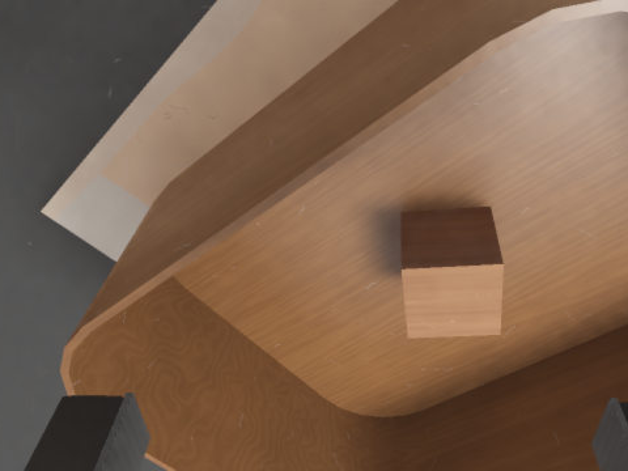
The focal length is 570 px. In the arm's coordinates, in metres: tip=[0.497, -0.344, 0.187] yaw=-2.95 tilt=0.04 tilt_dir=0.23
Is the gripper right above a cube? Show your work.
Cube: pixel (452, 272)
Where the gripper would land: (382, 145)
Gap right in the image ≈ 0.028 m
Gap up in the image ≈ -0.033 m
Image right, in the arm's axes = (cos(yaw), sin(yaw)) = (cos(-2.95), sin(-2.95)) = (-0.982, -0.190)
Image up, in the arm's axes = (-sin(yaw), cos(yaw)) = (0.190, -0.982)
Move = gap right · image right + gap up · image up = 0.028 · (-0.982, -0.190) + (-0.033) · (0.190, -0.982) = (-0.034, 0.027) m
Goal = tip + move = (0.497, -0.344) + (-0.034, 0.027) = (0.463, -0.317) m
Distance to move = √((-0.034)² + 0.027²) = 0.043 m
Lined up (within 0.02 m)? 0.043 ≥ 0.02, so no
